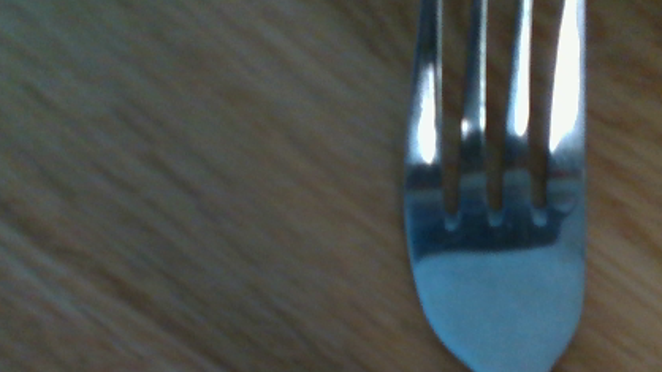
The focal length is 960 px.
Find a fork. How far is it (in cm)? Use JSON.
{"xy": [496, 268], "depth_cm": 14.6}
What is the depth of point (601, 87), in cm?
14.9
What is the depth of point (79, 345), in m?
0.147
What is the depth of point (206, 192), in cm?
14.8
